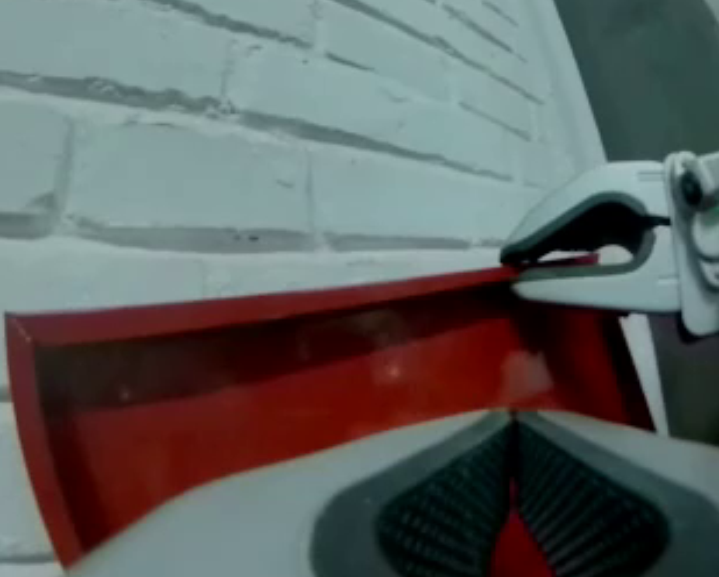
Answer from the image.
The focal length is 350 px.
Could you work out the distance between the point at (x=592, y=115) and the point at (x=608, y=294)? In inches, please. 15.0
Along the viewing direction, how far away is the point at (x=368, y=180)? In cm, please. 21.7
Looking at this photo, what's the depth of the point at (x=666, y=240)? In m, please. 0.126
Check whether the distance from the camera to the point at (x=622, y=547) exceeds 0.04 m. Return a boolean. true
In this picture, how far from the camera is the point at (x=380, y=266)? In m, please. 0.212
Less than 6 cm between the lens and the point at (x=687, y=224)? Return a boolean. false
